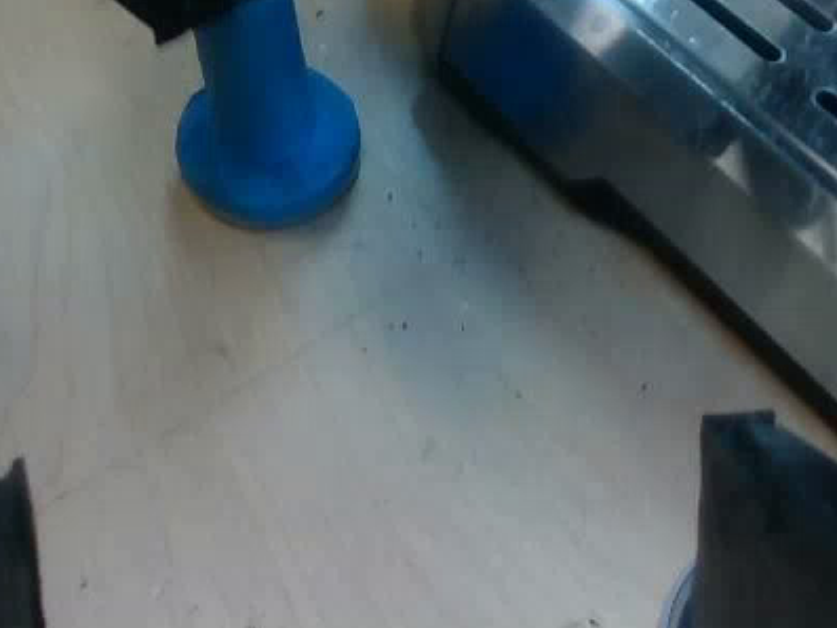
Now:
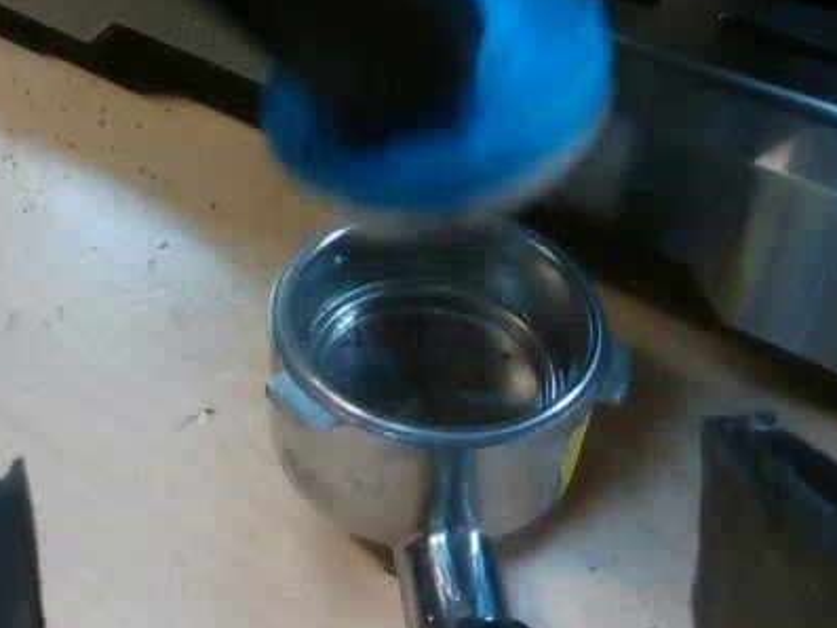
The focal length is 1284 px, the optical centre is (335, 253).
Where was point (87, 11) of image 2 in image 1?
[580, 159]
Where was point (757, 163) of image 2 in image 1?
out of view
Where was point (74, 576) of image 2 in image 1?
out of view
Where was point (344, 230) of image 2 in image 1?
hidden
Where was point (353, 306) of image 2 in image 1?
hidden
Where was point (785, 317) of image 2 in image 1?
out of view
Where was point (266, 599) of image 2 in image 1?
out of view
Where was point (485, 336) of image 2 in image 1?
out of view
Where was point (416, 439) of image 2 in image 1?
out of view
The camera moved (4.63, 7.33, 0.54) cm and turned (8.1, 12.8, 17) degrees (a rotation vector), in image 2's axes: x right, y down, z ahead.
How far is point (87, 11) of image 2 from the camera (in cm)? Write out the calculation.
In image 1: (580, 159)
Lens distortion: small
With the camera's turn undone = (580, 159) rotated by (-8.1, -12.8, -17) degrees = (283, 315)
Shift in y = 315 − 11 = 304 px
Pixels from centre = 315 − 253 = 62 px
Depth = (focal length × move down − pixels from centre × move ahead) ÷ shift = (1284 × 7.33 − 62 × 0.54) ÷ 304 = (9411.72 − 33.48) ÷ 304 = 9378.24 ÷ 304 = 30.8 cm
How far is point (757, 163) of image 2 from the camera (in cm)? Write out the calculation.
In image 1: out of view, so can't triangulate
Estimated depth ≈ 23.0 cm
